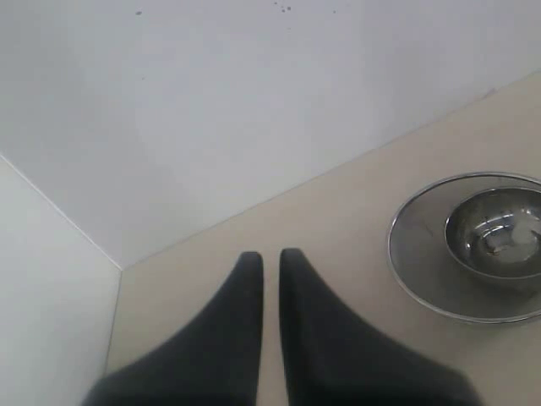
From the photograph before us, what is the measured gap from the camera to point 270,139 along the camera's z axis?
72.6 centimetres

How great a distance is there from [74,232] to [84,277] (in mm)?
86

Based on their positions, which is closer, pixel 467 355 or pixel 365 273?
pixel 467 355

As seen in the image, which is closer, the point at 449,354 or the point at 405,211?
the point at 449,354

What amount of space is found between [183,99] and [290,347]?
627mm

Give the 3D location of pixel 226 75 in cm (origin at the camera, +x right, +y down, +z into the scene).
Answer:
(-6.5, -16.9, 65.1)

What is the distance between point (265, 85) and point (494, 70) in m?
0.397

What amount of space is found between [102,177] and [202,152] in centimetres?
17.5

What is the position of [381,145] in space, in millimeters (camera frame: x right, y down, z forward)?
(208, -70, 765)

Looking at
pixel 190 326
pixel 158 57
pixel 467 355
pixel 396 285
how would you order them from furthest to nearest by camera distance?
1. pixel 158 57
2. pixel 396 285
3. pixel 467 355
4. pixel 190 326

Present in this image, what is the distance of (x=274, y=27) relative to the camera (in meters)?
0.623

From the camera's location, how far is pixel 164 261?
794 mm

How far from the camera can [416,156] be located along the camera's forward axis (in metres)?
0.702

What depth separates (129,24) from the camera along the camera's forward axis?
590 mm

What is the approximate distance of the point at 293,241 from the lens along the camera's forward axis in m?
0.680

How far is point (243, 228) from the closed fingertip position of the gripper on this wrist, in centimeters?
64.3

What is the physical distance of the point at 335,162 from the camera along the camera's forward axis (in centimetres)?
77.5

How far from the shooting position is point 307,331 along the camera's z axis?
71 mm

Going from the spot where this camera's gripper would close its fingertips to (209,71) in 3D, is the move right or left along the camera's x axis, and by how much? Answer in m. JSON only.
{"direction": "left", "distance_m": 0.093}

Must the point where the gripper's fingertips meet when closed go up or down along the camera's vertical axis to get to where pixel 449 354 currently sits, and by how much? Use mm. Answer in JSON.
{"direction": "down", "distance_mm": 151}

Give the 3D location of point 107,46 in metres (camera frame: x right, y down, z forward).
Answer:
(-0.230, -0.197, 0.601)

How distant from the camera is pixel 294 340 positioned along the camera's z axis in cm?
6.9

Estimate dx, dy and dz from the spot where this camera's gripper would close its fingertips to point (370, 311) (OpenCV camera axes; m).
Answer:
(0.127, 0.129, 0.408)

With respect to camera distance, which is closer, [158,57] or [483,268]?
[483,268]

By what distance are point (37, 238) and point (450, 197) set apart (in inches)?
24.35

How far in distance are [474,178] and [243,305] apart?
0.527 m

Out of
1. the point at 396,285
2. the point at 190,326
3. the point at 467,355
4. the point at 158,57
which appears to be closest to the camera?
the point at 190,326
